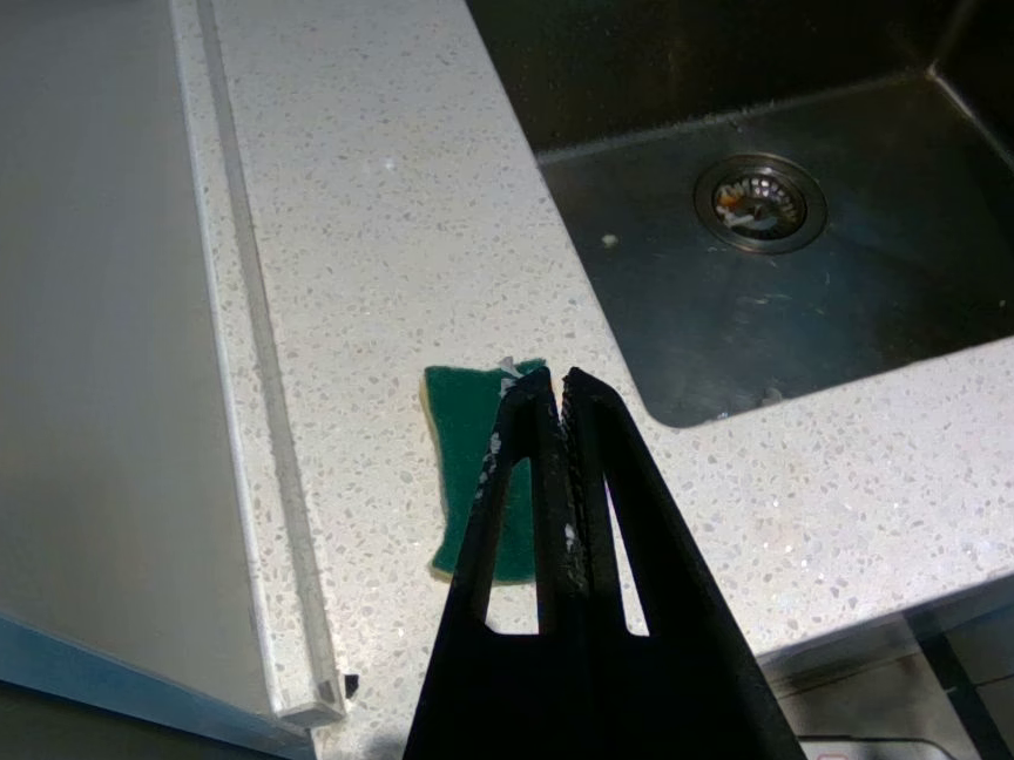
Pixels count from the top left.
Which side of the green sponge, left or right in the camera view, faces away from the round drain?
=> Left
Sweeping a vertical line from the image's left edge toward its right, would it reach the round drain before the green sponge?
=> No
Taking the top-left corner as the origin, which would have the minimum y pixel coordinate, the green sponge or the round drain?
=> The round drain
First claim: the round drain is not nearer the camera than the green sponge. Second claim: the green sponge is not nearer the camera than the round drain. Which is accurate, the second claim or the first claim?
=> The first claim
